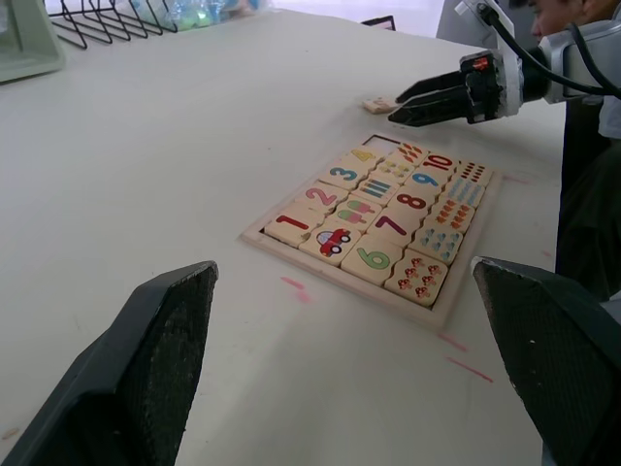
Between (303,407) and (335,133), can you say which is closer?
(303,407)

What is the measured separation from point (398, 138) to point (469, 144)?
0.232ft

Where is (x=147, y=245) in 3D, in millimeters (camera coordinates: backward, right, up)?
(-230, -97, -9)

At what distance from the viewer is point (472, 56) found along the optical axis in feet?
1.189

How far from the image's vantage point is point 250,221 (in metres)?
0.254

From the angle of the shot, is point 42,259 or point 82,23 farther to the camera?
point 82,23

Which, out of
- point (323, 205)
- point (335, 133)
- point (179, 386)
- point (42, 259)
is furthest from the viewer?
point (335, 133)

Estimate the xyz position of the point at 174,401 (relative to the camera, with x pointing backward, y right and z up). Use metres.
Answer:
(-0.071, -0.025, -0.032)

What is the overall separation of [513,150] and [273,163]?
0.237 meters

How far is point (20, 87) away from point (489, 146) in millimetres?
477

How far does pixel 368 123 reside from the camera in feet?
1.301

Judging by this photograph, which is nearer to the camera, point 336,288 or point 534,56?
point 336,288

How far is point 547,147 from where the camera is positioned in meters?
0.388

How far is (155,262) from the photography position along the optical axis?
219 mm

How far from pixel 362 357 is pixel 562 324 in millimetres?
126

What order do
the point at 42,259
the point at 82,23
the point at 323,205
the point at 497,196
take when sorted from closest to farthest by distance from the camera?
the point at 42,259 < the point at 323,205 < the point at 497,196 < the point at 82,23

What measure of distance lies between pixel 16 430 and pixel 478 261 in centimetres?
17.6

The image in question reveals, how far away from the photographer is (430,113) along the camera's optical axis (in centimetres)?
37.5

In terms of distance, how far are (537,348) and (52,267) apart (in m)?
0.230

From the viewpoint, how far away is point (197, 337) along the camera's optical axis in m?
0.086

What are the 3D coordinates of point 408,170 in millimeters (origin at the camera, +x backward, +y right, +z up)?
(-319, 81, 49)

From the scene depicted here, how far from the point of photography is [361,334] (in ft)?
0.637

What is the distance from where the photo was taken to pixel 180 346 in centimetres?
7.5
